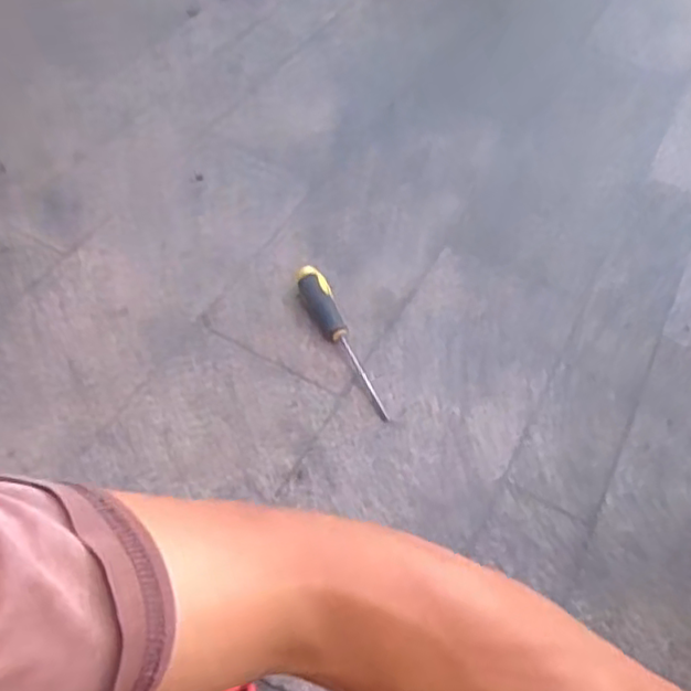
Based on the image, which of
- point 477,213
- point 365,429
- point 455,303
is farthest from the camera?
point 477,213

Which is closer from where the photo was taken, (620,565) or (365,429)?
(620,565)

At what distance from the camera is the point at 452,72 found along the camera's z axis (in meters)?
1.216

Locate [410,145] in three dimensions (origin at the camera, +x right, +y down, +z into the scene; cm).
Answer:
(9.6, -29.9, 110.1)

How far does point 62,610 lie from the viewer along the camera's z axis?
0.780 feet

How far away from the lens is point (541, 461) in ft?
2.666

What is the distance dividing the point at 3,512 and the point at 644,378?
80.9cm

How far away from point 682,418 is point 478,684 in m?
0.661

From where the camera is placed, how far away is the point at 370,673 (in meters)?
0.306

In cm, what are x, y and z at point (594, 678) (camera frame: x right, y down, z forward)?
(10.4, 14.0, 30.9)

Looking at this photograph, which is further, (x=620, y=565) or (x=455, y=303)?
(x=455, y=303)

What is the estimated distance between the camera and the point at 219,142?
1106mm

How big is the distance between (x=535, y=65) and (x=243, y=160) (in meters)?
0.555

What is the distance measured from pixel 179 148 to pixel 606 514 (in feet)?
2.504

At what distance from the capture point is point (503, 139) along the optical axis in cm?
113.7

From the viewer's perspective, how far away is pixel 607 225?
106.5 centimetres

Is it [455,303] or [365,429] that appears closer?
[365,429]

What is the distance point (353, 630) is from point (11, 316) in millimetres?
693

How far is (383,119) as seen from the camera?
1.130 meters

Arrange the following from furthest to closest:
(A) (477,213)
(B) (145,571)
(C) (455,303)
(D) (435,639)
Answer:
(A) (477,213)
(C) (455,303)
(D) (435,639)
(B) (145,571)

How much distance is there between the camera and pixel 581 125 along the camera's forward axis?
118.7 centimetres

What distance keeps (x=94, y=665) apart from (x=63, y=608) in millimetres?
23

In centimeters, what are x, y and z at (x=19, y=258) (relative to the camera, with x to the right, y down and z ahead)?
(-39.8, -10.6, 90.0)
